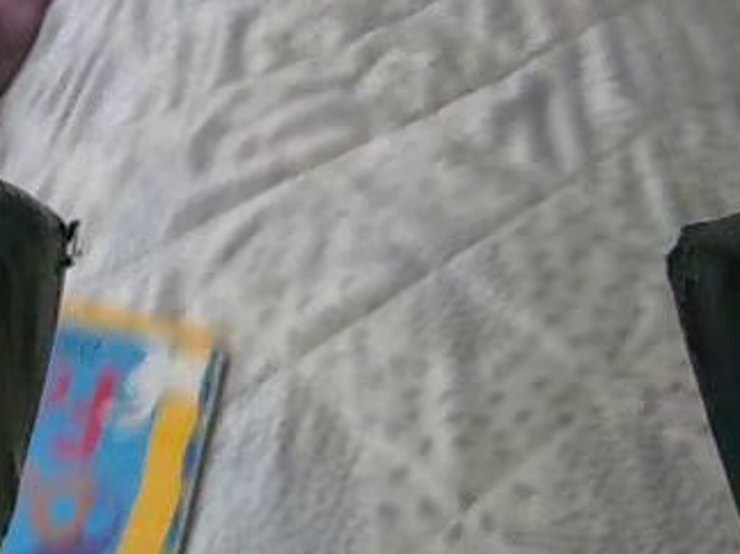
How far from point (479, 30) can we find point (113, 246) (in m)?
0.32

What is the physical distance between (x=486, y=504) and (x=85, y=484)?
158 mm

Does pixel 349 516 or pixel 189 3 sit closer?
pixel 349 516

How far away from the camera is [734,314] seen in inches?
3.72

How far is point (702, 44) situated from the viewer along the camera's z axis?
66.5 centimetres

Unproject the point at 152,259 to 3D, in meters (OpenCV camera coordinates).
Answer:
(-0.109, -0.008, 0.459)

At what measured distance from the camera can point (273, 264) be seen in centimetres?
46.4

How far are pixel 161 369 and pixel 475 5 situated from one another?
39.7cm

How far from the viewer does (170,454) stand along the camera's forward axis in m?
0.38

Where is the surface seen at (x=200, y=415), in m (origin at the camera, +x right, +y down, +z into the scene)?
(-0.071, 0.057, 0.391)

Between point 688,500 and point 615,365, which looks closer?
point 688,500

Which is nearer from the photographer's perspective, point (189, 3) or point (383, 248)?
point (383, 248)

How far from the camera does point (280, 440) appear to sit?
15.60 inches

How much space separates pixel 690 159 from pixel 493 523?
287 millimetres

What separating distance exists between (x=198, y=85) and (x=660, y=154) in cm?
28.3

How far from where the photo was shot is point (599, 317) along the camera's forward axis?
46.3 cm

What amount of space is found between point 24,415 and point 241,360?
33.5 cm

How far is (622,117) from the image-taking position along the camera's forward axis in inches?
23.15

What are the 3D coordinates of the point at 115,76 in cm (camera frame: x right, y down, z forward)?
(-15.9, -12.5, 56.5)

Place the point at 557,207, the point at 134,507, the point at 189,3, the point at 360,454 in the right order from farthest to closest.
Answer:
the point at 189,3 → the point at 557,207 → the point at 360,454 → the point at 134,507

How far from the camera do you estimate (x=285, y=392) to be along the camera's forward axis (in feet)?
1.35

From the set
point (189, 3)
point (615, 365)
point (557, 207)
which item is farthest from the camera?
point (189, 3)

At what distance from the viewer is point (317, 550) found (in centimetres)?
36.5
